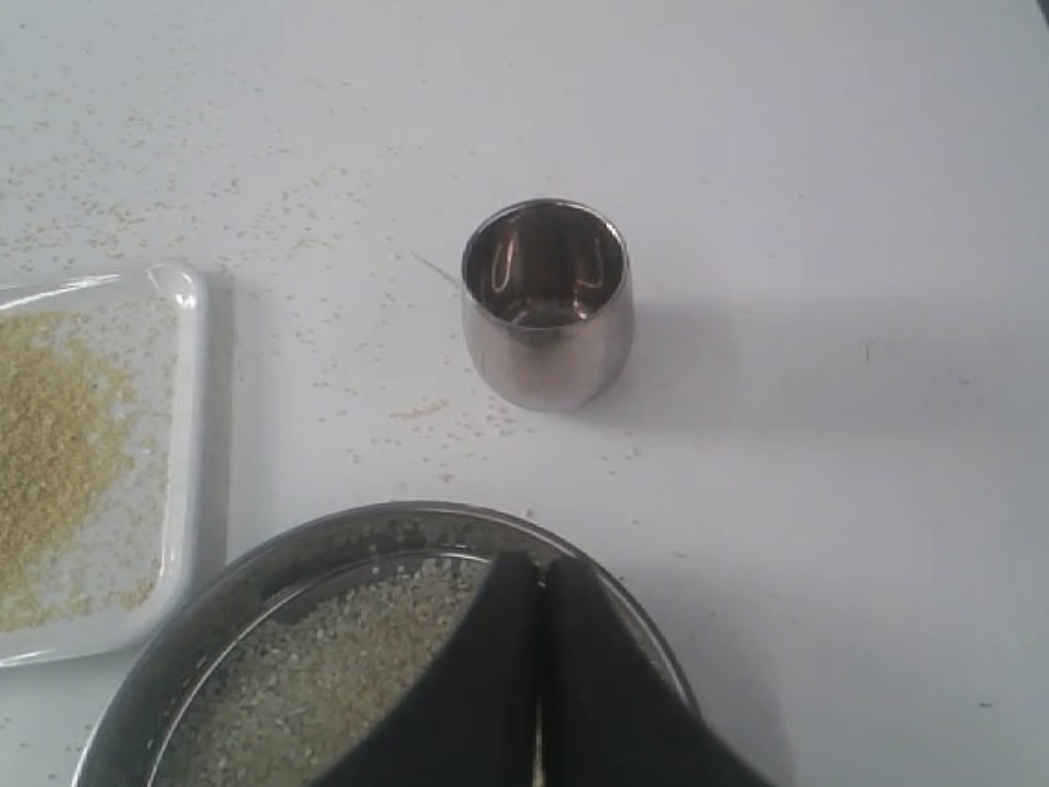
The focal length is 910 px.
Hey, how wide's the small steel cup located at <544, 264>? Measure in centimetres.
6.7

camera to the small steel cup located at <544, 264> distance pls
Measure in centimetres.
40.5

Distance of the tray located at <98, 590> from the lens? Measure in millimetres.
387

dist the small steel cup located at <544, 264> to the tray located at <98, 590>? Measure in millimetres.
236

